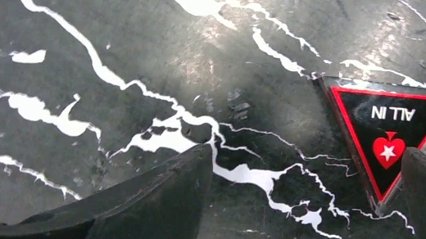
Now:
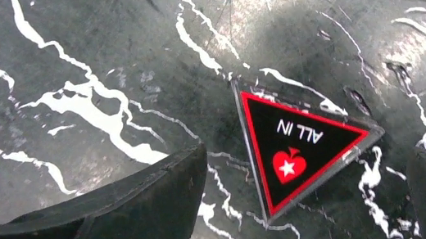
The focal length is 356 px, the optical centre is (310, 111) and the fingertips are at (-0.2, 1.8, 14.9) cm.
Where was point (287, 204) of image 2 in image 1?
[392, 189]
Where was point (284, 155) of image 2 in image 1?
[383, 141]
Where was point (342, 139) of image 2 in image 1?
out of view
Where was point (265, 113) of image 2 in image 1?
[357, 103]
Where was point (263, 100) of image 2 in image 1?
[353, 90]
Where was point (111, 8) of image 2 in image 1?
[187, 34]
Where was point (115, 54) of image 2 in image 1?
[198, 79]
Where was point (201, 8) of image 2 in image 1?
[275, 15]
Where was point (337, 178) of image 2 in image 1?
out of view
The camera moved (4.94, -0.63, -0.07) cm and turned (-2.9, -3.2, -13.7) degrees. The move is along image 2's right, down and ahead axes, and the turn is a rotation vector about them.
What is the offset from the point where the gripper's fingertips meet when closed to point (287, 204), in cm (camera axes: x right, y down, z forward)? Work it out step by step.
Match in image 1: (392, 189)
Lens distortion: small
Without the rotation = (392, 189) rotated by (2.9, 3.2, 13.7) degrees = (393, 191)
Parallax in x = 393 - 287 = 106 px
Pixels from centre = 393 - 310 = 83 px
Depth = (focal length · move right - pixels from centre · move ahead) / parallax = (356 · 4.94 - 83 · (-0.07)) / 106 = (1758.64 - (-5.81)) / 106 = 1764.45 / 106 = 16.6 cm
Right of the camera = (x - centre x) · depth / focal length = (287 - 310) · 16.6 / 356 = -1.1 cm
Down from the camera = (y - centre y) · depth / focal length = (204 - 111) · 16.6 / 356 = 4.3 cm
Offset = (right, down, depth) - fingertips = (-1.1, 4.3, 16.6) - (-0.2, 1.8, 14.9) = (-0.9, 2.5, 1.7) cm
Would closing now pinch that exact spot? no
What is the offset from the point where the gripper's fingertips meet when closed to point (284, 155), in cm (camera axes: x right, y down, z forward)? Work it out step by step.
Match in image 1: (383, 141)
Lens distortion: small
Without the rotation = (383, 141) rotated by (2.9, 3.2, 13.7) degrees = (396, 142)
Parallax in x = 396 - 284 = 112 px
Pixels from centre = 396 - 310 = 86 px
Depth = (focal length · move right - pixels from centre · move ahead) / parallax = (356 · 4.94 - 86 · (-0.07)) / 112 = (1758.64 - (-6.02)) / 112 = 1764.66 / 112 = 15.8 cm
Right of the camera = (x - centre x) · depth / focal length = (284 - 310) · 15.8 / 356 = -1.2 cm
Down from the camera = (y - centre y) · depth / focal length = (155 - 111) · 15.8 / 356 = 2.0 cm
Offset = (right, down, depth) - fingertips = (-1.2, 2.0, 15.8) - (-0.2, 1.8, 14.9) = (-1.0, 0.2, 0.9) cm
Would closing now pinch that exact spot? yes
